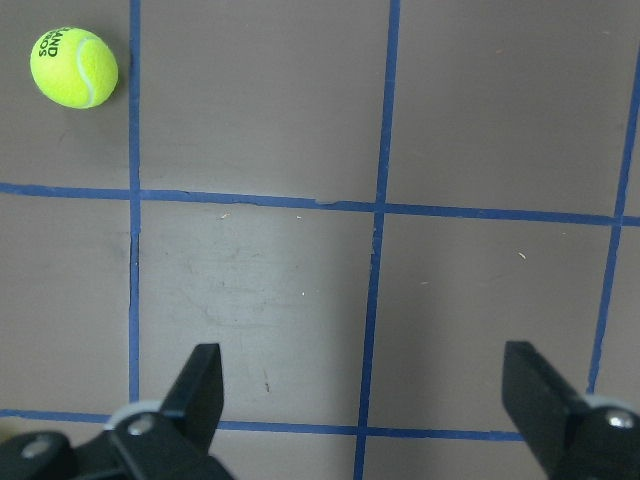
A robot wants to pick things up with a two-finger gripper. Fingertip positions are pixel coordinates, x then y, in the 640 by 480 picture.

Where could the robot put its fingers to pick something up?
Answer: [[63, 117], [94, 20]]

